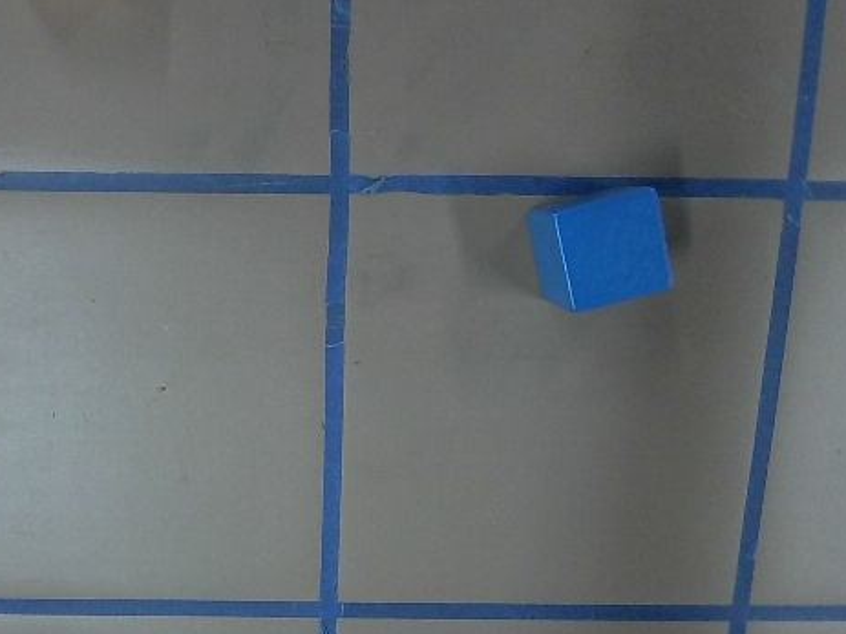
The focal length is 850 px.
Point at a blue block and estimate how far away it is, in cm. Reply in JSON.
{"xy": [602, 251], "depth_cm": 39.8}
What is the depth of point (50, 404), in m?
0.466
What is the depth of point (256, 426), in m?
0.469
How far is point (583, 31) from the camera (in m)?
0.427
